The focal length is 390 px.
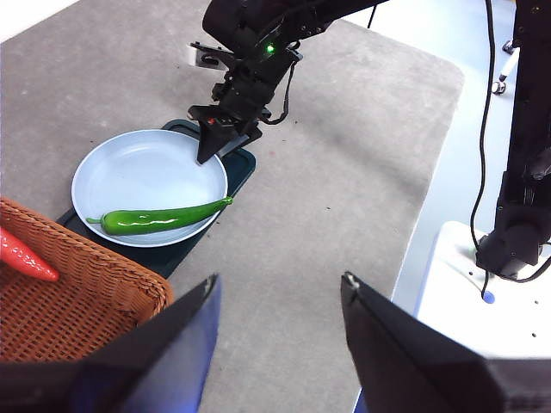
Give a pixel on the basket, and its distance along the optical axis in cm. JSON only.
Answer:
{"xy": [77, 292], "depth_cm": 45.0}

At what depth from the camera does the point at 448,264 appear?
0.55 m

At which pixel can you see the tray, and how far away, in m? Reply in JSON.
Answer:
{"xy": [243, 165], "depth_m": 0.606}

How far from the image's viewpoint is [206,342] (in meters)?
0.11

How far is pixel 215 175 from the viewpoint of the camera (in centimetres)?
57.9

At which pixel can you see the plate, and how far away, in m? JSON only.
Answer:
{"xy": [145, 163], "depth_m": 0.581}

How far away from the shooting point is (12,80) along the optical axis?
0.65m

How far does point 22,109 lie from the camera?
616 mm

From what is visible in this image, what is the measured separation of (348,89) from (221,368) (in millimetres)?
556

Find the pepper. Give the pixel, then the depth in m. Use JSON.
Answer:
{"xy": [160, 220], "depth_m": 0.509}

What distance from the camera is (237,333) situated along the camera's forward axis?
0.46 metres

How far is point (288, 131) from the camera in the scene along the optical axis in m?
0.67

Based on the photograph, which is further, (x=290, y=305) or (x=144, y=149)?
(x=144, y=149)

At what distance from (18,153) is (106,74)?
21.0 centimetres

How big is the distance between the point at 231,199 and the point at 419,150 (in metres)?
0.35

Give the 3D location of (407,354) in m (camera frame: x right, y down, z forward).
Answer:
(0.026, 0.030, 0.081)

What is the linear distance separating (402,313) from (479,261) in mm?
513

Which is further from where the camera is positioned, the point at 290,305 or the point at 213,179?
the point at 213,179

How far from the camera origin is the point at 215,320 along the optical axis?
0.12 meters

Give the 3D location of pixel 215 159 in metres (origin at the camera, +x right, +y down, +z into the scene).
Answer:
(-0.099, -0.071, 0.583)
